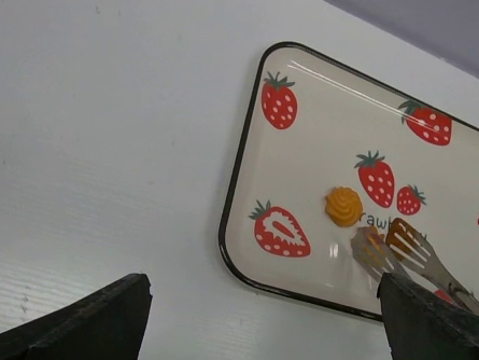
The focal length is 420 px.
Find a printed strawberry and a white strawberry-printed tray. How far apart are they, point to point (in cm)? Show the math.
Printed strawberry: at (279, 233), depth: about 39.5 cm
White strawberry-printed tray: at (326, 126), depth: about 44.6 cm
Offset in the image plane: about 12.4 cm
Depth offset = 44.6 - 39.5 = 5.1 cm
Distance = sqrt(offset in the image plane^2 + depth offset^2) = sqrt(12.4^2 + 5.1^2) = 13.4 cm
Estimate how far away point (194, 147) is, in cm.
38.5
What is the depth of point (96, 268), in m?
0.33
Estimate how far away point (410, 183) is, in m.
0.47
